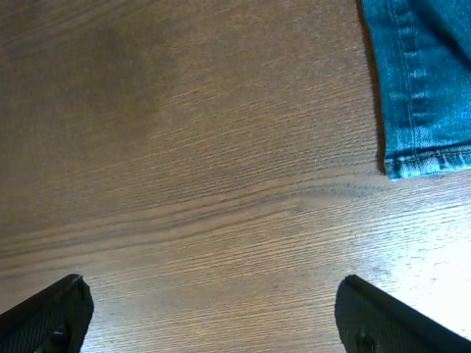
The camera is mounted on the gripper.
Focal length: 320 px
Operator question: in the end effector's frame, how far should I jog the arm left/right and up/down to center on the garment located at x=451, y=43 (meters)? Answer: 0.142 m to the right, then 0.065 m up
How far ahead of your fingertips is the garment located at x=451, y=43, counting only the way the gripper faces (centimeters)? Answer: 13.3 cm
